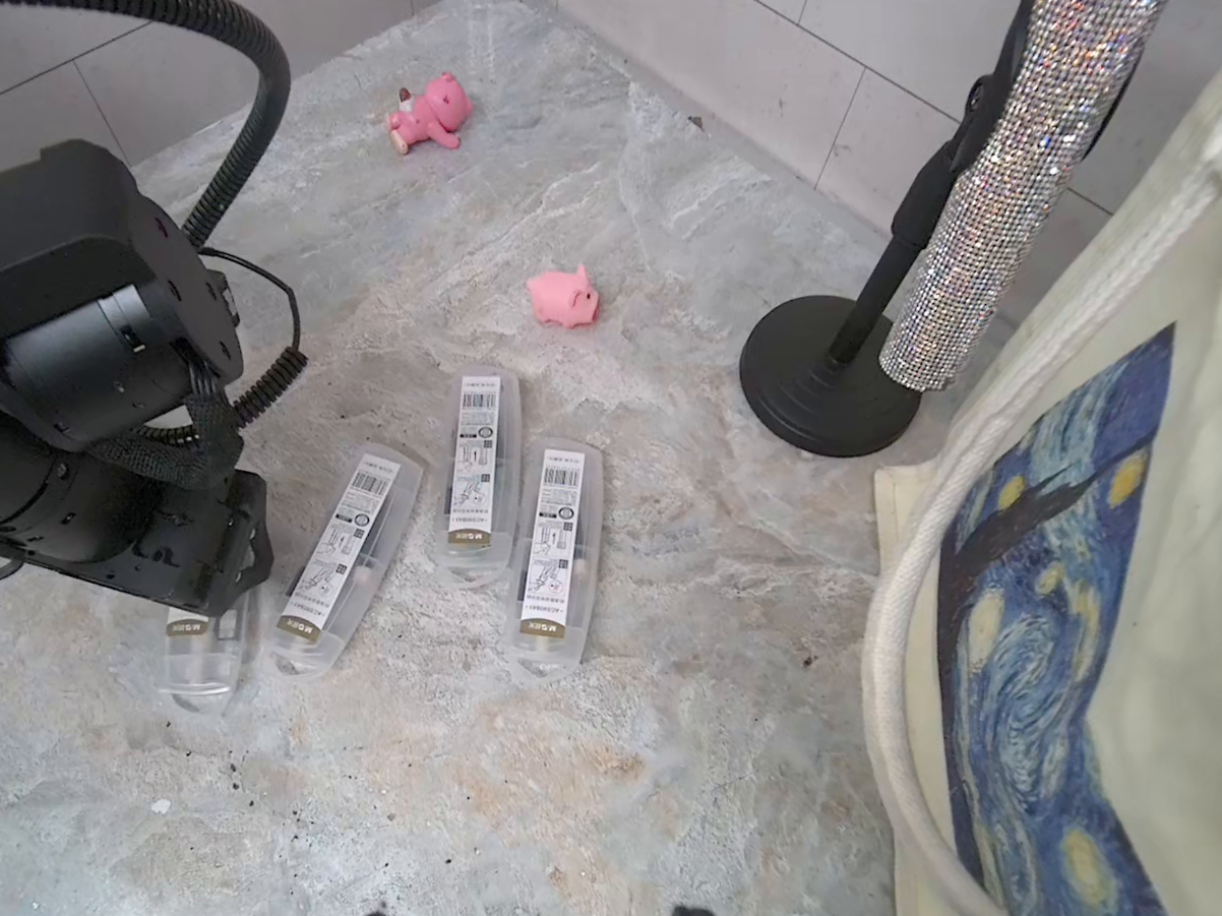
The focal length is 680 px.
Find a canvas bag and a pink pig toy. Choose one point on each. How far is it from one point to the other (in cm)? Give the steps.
Canvas bag: at (1199, 715), depth ≈ 14.8 cm
Pink pig toy: at (433, 114), depth ≈ 53.8 cm
Gap across the image ≈ 41.9 cm
Depth gap = 53.8 - 14.8 = 39.0 cm
Total distance = √(gap across the image² + depth gap²) = √(41.9² + 39.0²) = 57.2 cm
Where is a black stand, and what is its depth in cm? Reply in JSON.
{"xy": [833, 406], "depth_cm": 42.7}
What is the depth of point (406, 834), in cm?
34.6
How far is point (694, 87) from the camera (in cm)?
58.1
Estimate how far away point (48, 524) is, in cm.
25.9
